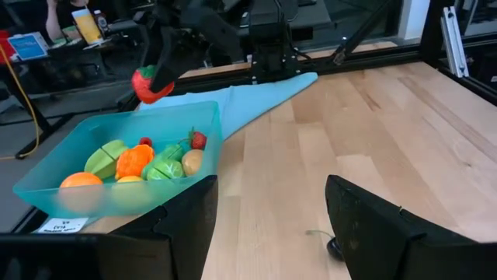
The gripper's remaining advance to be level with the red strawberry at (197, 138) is 11.6 inches.
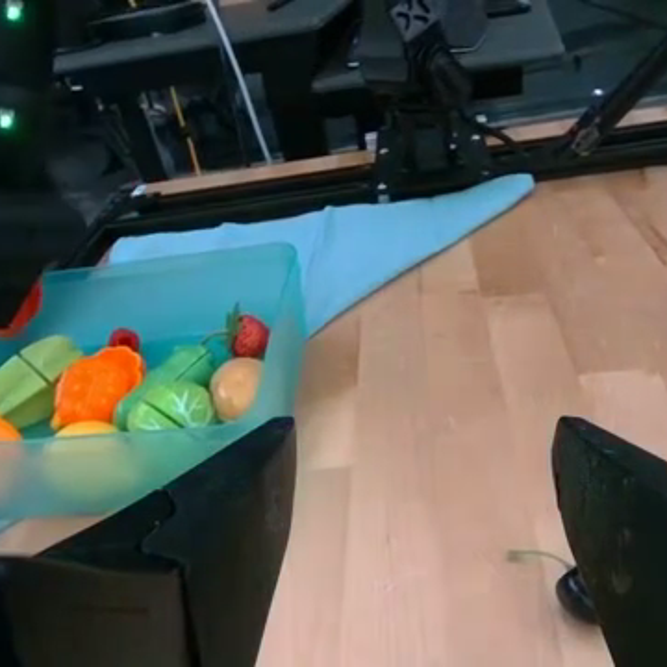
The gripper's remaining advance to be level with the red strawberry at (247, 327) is 11.7 inches.
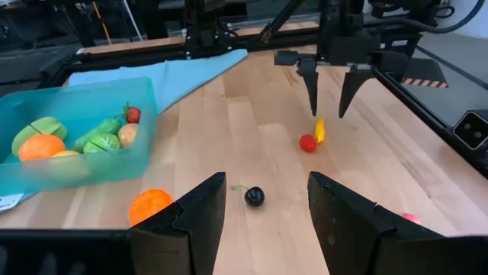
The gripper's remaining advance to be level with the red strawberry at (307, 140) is 9.9 inches.
